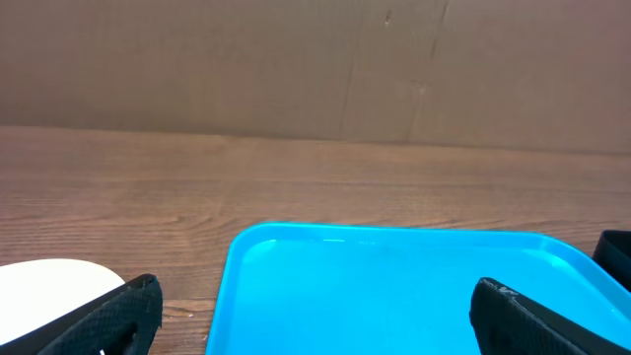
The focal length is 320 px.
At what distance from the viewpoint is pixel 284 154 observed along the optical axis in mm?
556

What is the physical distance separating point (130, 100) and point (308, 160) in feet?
1.075

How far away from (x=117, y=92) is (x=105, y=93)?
0.77 inches

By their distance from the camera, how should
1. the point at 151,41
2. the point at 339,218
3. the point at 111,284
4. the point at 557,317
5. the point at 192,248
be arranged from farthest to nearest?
the point at 151,41, the point at 339,218, the point at 192,248, the point at 111,284, the point at 557,317

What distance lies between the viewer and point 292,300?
291 mm

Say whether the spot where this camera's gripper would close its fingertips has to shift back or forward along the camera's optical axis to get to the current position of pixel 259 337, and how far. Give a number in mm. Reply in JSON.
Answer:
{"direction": "forward", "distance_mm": 161}

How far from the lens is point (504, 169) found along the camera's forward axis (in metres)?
0.606

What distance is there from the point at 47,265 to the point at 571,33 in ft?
2.727

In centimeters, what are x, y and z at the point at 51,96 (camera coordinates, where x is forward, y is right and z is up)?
(53.9, -45.1, 14.0)

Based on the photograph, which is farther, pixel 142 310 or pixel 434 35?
pixel 434 35

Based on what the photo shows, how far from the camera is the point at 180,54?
1.721 ft

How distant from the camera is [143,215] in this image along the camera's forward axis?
376mm

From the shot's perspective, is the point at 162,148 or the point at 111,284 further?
the point at 162,148

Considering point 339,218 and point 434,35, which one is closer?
point 339,218

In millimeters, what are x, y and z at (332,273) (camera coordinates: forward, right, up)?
(324, 16, -96)

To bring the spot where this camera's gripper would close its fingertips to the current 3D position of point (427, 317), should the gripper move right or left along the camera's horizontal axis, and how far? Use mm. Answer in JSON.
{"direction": "right", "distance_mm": 102}

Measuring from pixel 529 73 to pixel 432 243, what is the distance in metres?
0.454

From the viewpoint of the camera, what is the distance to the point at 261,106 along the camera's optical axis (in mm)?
582

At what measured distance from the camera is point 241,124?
0.597m

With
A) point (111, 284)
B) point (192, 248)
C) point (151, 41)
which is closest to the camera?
point (111, 284)

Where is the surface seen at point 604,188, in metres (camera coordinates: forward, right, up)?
(0.575, 0.523, -0.019)

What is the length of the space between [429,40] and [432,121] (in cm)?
15.5

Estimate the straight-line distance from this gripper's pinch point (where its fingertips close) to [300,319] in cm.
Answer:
20.0

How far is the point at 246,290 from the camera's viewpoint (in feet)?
0.967

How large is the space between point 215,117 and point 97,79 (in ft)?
0.652

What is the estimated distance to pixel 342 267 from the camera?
0.332 metres

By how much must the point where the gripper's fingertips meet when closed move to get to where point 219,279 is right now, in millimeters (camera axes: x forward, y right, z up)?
(212, -93, -64)
